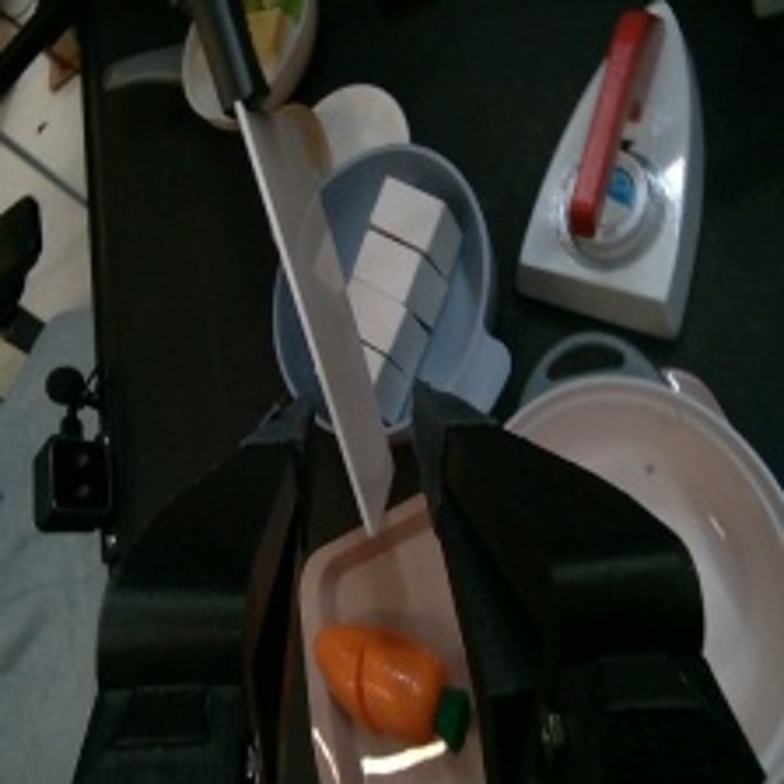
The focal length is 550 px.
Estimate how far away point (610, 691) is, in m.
0.07
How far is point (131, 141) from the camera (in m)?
0.49
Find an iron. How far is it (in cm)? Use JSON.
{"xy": [607, 148], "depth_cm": 21.1}
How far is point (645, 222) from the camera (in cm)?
23.0
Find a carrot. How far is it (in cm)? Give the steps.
Pixel: (376, 673)
Edges: (315, 645), (468, 722)
Size in pixels = √((468 - 315)² + (722 - 645)²) = 171 px
Physical size ≈ 7.6 cm
Depth = focal length × physical size / size in pixels = 550 × 7.6 / 171 = 24.4 cm
